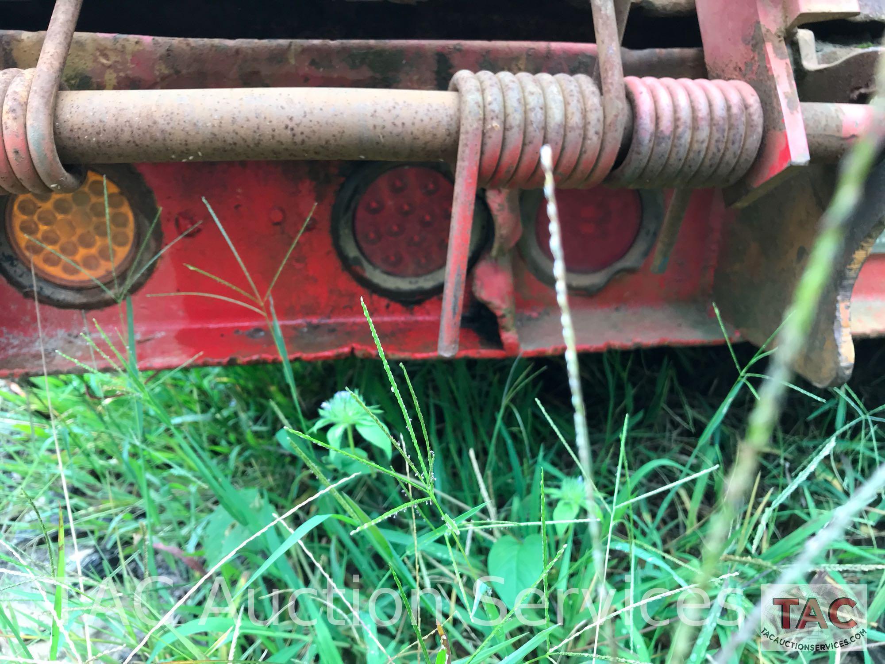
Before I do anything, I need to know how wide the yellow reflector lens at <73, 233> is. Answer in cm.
10.3

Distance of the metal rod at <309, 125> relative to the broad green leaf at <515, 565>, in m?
0.316

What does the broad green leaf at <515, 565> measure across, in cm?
3.7

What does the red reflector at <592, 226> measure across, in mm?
95

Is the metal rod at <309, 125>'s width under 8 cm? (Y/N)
Y

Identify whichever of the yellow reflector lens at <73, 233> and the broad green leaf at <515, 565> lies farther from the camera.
yellow reflector lens

